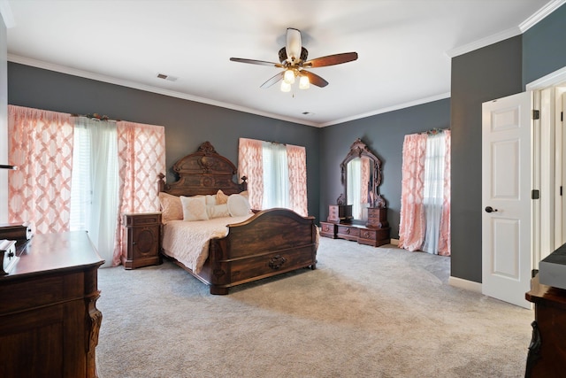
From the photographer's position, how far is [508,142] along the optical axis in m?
2.71

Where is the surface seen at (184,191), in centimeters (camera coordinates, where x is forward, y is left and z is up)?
(466, 172, -5)

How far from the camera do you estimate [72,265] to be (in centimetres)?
119

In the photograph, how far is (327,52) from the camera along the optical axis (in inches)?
127

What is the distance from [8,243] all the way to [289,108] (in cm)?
501

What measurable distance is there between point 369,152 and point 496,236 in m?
3.35

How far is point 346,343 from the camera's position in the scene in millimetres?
2002

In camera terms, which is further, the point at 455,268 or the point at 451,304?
the point at 455,268

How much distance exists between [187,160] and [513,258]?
4.68m

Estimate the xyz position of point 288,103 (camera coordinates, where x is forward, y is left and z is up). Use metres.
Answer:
(5.25, -0.11, 1.69)

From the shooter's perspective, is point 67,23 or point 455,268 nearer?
point 67,23

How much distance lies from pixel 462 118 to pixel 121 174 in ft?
15.5

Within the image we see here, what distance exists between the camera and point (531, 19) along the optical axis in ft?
8.25

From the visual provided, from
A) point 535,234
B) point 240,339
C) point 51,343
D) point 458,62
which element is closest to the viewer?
point 51,343

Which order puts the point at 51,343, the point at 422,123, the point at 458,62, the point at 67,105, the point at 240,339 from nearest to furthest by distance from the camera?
the point at 51,343 < the point at 240,339 < the point at 458,62 < the point at 67,105 < the point at 422,123

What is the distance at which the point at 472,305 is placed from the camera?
2.64 metres

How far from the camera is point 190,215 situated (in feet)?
13.8

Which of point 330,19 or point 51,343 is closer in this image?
point 51,343

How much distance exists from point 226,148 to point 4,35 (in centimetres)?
325

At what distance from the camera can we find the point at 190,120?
4883 mm

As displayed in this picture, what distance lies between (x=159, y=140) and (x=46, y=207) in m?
1.76

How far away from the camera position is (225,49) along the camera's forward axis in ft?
10.4

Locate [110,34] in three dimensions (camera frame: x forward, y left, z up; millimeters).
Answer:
(2869, 1857, 1653)
